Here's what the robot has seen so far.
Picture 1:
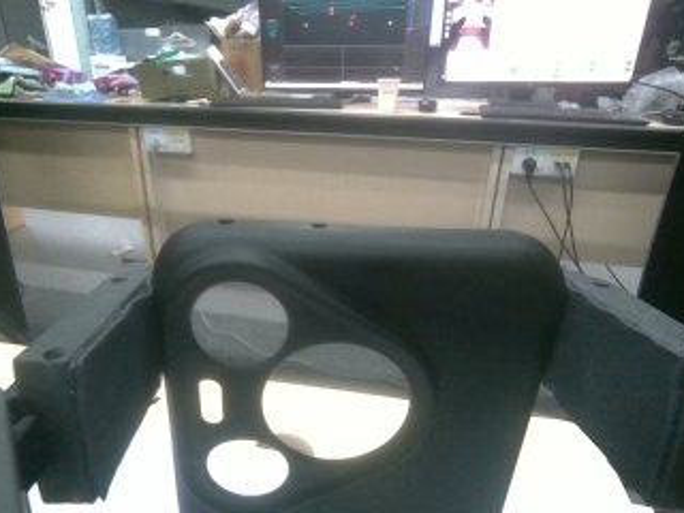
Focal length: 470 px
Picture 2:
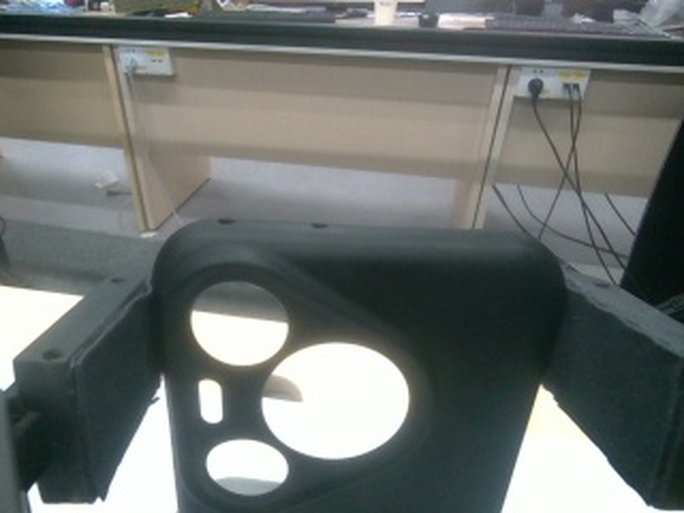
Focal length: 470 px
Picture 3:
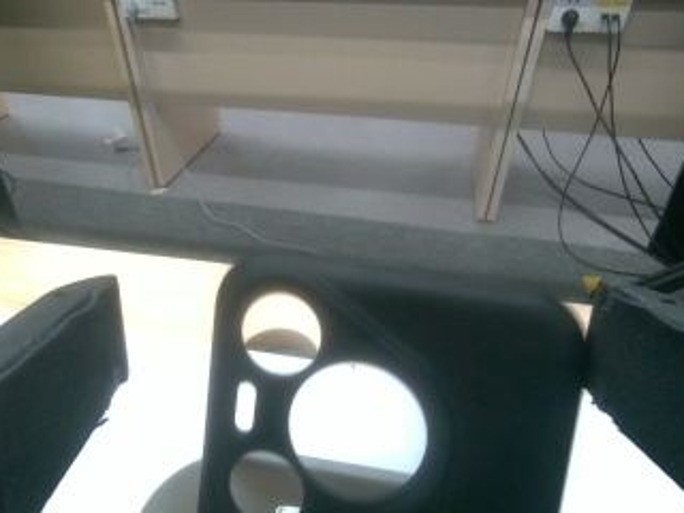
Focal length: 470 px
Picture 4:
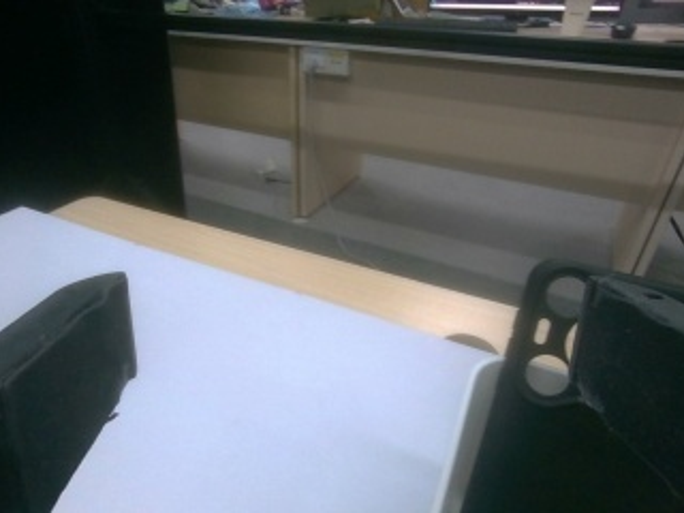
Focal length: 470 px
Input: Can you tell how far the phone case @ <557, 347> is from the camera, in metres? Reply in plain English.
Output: The image puts the phone case @ <557, 347> at a depth of 0.21 m.
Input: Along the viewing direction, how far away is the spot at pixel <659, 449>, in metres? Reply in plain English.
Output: From the lens, the spot at pixel <659, 449> is about 0.08 m away.
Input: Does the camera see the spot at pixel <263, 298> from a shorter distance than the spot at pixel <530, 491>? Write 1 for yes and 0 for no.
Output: 0
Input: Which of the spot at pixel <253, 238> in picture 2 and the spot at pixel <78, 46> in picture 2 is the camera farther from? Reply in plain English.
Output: Of the spot at pixel <253, 238> in picture 2 and the spot at pixel <78, 46> in picture 2, the one with the larger depth is the spot at pixel <78, 46> in picture 2.
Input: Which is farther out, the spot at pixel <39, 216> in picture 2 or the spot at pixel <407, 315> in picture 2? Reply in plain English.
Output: Of the spot at pixel <39, 216> in picture 2 and the spot at pixel <407, 315> in picture 2, the more distant from the viewpoint is the spot at pixel <39, 216> in picture 2.
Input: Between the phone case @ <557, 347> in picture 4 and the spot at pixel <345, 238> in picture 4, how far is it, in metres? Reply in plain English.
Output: The real-world distance between the spot at pixel <345, 238> in picture 4 and the phone case @ <557, 347> in picture 4 is approximately 1.61 m.
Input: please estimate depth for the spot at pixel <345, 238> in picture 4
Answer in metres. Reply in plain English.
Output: The spot at pixel <345, 238> in picture 4 appears at a camera distance of 1.82 m.
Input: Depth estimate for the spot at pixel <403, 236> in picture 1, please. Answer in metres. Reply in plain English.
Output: The spot at pixel <403, 236> in picture 1 appears at a camera distance of 0.08 m.
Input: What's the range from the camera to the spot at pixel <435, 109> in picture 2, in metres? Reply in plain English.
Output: The spot at pixel <435, 109> in picture 2 is at a depth of 1.40 m.
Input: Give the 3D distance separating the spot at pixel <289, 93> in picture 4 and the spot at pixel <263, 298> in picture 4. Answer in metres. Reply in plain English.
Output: Between the spot at pixel <289, 93> in picture 4 and the spot at pixel <263, 298> in picture 4, the distance is 1.42 m.
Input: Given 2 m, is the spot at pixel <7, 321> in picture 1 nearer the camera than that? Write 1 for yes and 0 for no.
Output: 1
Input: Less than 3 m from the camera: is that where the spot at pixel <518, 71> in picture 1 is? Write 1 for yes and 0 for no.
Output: 1
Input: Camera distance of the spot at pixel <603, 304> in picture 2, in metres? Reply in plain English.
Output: From the lens, the spot at pixel <603, 304> in picture 2 is about 0.08 m away.
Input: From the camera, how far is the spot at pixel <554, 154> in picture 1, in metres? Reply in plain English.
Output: Seen from the camera, the spot at pixel <554, 154> in picture 1 lies at a depth of 1.36 m.
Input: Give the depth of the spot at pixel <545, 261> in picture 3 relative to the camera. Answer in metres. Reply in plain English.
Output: The image puts the spot at pixel <545, 261> in picture 3 at a depth of 1.44 m.
